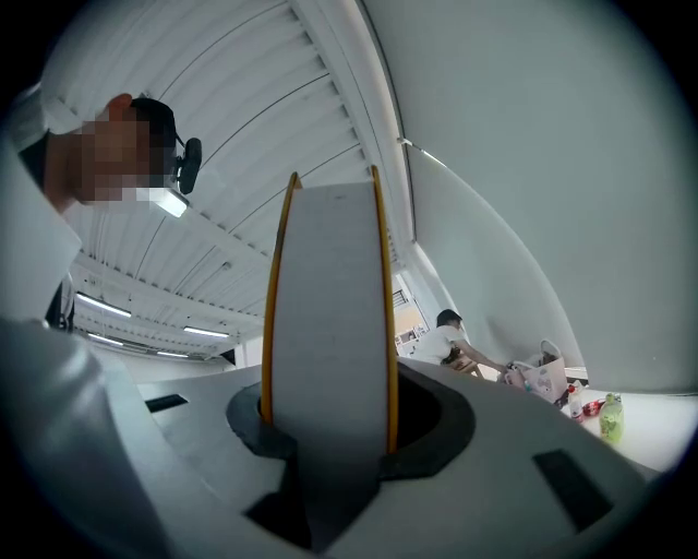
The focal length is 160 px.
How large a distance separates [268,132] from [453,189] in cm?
153.2

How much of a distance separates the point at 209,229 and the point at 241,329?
12.757 ft

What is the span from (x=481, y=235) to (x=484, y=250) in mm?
121

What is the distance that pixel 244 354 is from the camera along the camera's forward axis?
4340 mm

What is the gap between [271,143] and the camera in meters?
1.140

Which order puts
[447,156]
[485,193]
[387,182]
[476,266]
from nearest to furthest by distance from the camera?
[485,193], [447,156], [476,266], [387,182]

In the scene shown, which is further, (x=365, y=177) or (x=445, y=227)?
(x=365, y=177)

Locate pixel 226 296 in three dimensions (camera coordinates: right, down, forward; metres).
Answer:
(-2.396, 0.449, 2.768)

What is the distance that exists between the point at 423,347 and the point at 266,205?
6.665 feet

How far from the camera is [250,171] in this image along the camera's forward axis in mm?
1275

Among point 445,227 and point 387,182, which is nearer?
point 445,227

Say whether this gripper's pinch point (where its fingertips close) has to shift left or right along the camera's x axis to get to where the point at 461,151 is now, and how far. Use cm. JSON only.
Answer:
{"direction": "right", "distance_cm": 64.7}

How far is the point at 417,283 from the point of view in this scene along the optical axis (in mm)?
3131

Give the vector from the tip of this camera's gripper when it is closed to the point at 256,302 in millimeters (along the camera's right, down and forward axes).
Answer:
(-2032, 600, 3227)

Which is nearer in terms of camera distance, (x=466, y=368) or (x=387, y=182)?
(x=466, y=368)

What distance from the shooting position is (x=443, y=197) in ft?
3.853

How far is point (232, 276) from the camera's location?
2379 millimetres

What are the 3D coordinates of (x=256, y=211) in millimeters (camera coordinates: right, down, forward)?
(-1032, -692, 1640)

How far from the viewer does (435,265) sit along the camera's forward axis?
218.8 centimetres

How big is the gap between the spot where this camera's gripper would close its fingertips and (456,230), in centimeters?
152.5

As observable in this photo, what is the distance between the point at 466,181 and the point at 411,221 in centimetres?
132.7

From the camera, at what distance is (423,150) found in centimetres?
103.3

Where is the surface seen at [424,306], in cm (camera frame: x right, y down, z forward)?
(165.3, 72.2, 340.5)

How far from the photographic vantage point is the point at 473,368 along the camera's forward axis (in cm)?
113.0

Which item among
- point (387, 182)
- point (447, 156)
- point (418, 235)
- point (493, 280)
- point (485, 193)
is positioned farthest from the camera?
point (418, 235)

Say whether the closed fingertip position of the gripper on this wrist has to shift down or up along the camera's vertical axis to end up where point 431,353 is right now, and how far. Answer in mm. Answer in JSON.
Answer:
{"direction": "down", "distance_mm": 540}

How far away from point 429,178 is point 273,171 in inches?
56.18
